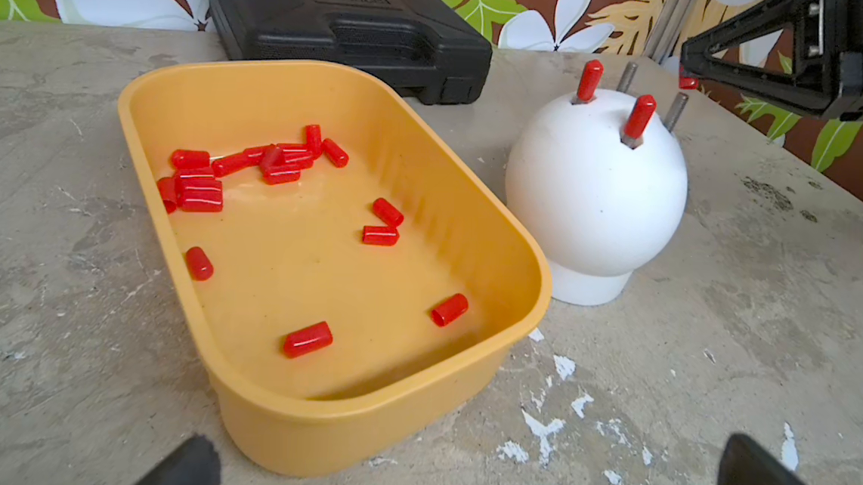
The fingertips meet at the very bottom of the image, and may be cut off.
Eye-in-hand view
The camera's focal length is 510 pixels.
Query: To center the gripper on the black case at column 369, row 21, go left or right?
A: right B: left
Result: B
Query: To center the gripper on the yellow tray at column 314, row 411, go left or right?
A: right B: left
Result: B
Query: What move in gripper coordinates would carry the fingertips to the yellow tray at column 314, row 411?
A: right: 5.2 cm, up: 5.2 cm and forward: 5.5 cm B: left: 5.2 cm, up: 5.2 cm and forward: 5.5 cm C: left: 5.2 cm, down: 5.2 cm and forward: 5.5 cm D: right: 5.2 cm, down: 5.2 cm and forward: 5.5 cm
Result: C
